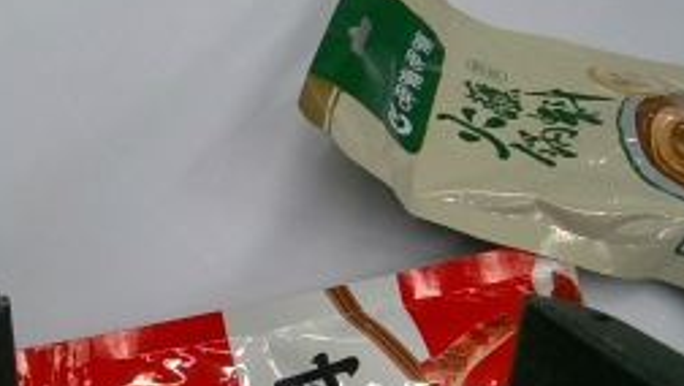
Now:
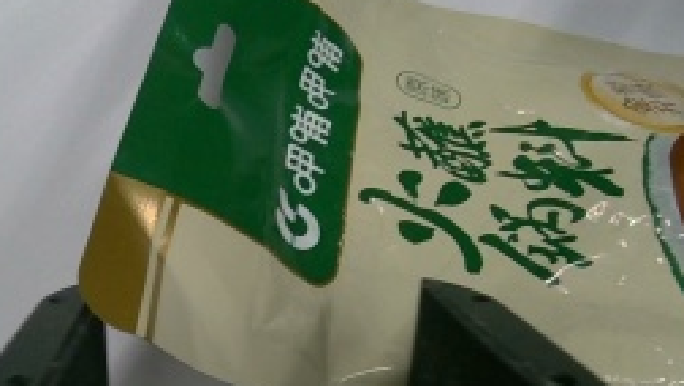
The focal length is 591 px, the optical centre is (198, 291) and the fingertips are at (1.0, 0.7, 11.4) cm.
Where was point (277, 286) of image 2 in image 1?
[387, 142]
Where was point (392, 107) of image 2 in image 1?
[461, 77]
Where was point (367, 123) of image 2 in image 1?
[445, 83]
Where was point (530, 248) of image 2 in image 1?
[540, 150]
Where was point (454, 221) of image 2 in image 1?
[494, 135]
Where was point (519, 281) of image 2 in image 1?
[531, 165]
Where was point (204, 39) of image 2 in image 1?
[355, 23]
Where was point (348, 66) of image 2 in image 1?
[436, 52]
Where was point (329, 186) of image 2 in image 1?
[419, 108]
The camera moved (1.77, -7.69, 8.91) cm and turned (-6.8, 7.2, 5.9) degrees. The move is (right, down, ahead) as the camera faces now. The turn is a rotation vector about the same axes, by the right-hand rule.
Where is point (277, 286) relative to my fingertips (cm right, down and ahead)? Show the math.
In image 1: (387, 142)
Lens distortion: small
Corrected for the turn = (387, 142) rotated by (6.8, -7.2, -5.9) degrees = (294, 55)
Disparity in y = 55 - 286 = -231 px
Pixels from centre = 55 - 291 = -236 px
Depth = (focal length * move down - pixels from centre * move ahead) / disparity = (591 * (-7.69) - (-236) * 8.91) / (-231) = (-4544.79 - (-2102.76)) / (-231) = -2442.03 / (-231) = 10.6 cm
Right of the camera = (x - centre x) * depth / focal length = (277 - 198) * 10.6 / 591 = 1.4 cm
Down from the camera = (y - centre y) * depth / focal length = (286 - 291) * 10.6 / 591 = -0.1 cm
Offset = (right, down, depth) - fingertips = (1.4, -0.1, 10.6) - (1.0, 0.7, 11.4) = (0.4, -0.8, -0.8) cm
Would the fingertips close on that exact spot? maybe
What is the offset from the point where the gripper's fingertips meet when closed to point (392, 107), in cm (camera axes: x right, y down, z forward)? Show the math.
In image 1: (461, 77)
Lens distortion: small
Corrected for the turn = (461, 77) rotated by (6.8, -7.2, -5.9) degrees = (361, -17)
Disparity in y = -17 - 107 = -124 px
Pixels from centre = -17 - 291 = -308 px
Depth = (focal length * move down - pixels from centre * move ahead) / disparity = (591 * (-7.69) - (-308) * 8.91) / (-124) = (-4544.79 - (-2744.28)) / (-124) = -1800.51 / (-124) = 14.5 cm
Right of the camera = (x - centre x) * depth / focal length = (392 - 198) * 14.5 / 591 = 4.8 cm
Down from the camera = (y - centre y) * depth / focal length = (107 - 291) * 14.5 / 591 = -4.5 cm
Offset = (right, down, depth) - fingertips = (4.8, -4.5, 14.5) - (1.0, 0.7, 11.4) = (3.8, -5.2, 3.1) cm
Would the fingertips close on that exact spot? no
